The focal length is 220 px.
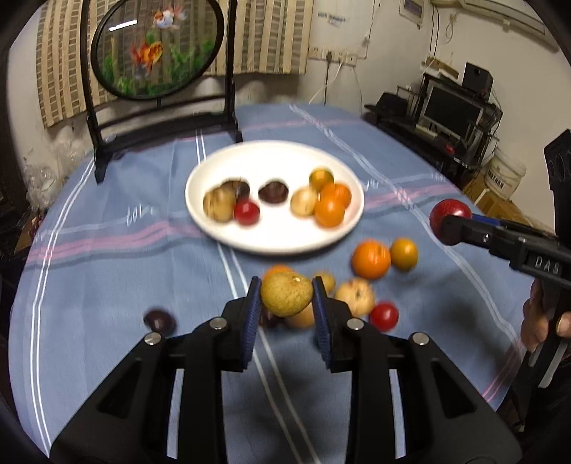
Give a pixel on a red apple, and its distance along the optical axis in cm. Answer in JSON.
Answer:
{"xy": [447, 213], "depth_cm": 13.6}

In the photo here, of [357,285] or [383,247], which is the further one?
[383,247]

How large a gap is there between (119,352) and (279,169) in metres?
0.35

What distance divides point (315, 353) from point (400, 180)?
359 millimetres

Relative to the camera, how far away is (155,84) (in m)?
0.34

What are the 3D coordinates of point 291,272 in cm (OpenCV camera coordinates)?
(0.3, 2.4, 11.3)

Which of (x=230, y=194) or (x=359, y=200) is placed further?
(x=359, y=200)

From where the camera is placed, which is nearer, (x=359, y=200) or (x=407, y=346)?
(x=407, y=346)

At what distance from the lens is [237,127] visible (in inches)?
18.10

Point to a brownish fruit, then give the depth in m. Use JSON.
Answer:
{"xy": [218, 205], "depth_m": 0.254}

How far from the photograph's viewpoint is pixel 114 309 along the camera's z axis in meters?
0.17

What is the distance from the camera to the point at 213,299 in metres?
0.21

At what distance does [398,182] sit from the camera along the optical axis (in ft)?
1.25

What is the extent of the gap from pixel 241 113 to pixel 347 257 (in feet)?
1.78

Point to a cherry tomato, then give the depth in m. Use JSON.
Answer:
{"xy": [246, 211], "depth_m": 0.257}

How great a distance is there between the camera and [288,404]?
5.49 inches

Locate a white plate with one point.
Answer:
(214, 228)

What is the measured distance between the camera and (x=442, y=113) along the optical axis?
106.3cm

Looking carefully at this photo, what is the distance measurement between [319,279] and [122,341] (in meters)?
0.20

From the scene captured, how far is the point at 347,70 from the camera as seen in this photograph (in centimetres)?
105.6

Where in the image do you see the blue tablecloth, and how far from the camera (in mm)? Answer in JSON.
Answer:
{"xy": [107, 278], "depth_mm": 195}

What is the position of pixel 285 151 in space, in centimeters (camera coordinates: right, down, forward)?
(0.0, -13.8, 38.8)

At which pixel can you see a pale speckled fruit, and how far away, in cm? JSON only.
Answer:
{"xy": [354, 293], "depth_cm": 19.6}
